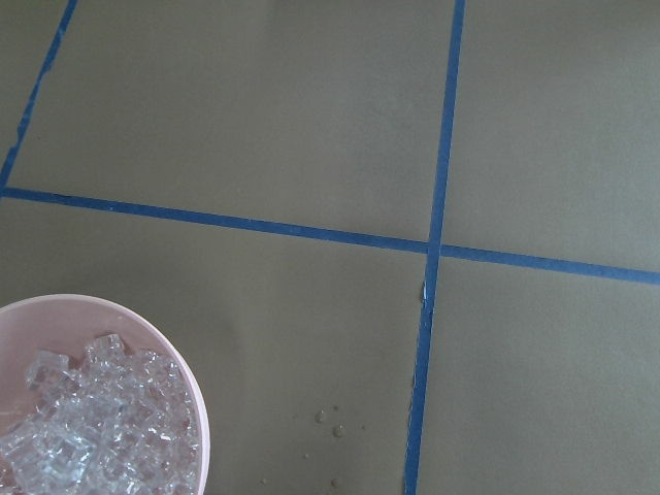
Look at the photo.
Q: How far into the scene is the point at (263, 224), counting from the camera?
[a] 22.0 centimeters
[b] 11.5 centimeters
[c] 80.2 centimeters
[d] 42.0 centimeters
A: d
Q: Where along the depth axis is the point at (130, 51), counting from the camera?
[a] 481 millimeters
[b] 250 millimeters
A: a
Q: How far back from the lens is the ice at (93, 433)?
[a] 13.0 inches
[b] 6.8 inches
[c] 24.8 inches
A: a
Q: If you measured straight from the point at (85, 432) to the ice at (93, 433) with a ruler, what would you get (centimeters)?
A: 0.6 centimeters.
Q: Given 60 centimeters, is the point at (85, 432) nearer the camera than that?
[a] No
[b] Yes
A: b
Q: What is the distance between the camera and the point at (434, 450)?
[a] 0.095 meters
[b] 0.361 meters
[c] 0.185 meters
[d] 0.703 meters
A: b
